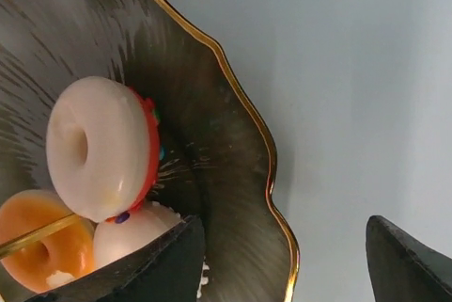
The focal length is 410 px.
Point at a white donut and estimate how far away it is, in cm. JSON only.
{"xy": [98, 128], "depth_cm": 18.3}
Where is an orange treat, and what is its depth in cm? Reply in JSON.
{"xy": [54, 262], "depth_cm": 23.2}
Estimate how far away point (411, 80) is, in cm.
16.7
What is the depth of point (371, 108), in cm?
17.6
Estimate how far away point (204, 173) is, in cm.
18.9
